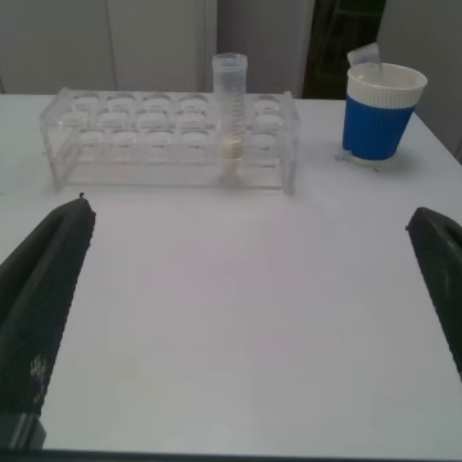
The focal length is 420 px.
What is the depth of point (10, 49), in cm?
131.8
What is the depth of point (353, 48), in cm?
258.1
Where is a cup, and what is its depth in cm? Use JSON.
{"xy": [386, 85], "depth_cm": 43.4}
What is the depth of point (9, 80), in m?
1.382
